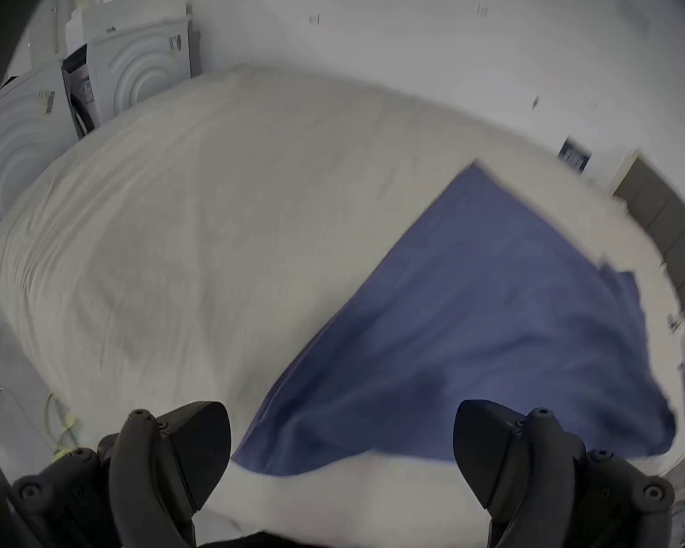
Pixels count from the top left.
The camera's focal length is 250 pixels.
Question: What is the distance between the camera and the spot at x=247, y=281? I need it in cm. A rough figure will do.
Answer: about 21 cm

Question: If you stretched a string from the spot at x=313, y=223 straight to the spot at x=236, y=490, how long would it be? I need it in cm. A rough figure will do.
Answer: about 24 cm

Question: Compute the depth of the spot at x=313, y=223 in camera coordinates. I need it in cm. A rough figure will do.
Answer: about 26 cm

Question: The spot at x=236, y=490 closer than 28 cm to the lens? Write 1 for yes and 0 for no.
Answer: 1

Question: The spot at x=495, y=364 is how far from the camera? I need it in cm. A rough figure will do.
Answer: about 17 cm

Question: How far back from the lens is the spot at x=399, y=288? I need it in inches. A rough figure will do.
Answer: about 9 in

